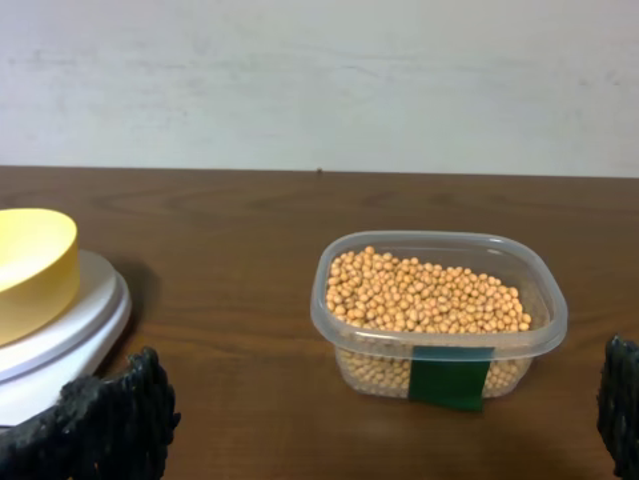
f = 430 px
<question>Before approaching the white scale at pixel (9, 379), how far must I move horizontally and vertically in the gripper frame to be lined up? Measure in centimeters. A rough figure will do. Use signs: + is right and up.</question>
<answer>(-23, -12)</answer>
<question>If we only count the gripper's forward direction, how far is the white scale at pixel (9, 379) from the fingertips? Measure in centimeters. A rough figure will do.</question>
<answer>13</answer>
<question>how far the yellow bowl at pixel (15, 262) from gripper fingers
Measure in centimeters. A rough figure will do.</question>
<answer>36</answer>
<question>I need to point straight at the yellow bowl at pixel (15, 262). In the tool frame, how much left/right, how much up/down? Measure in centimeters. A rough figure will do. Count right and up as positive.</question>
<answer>(-28, -8)</answer>
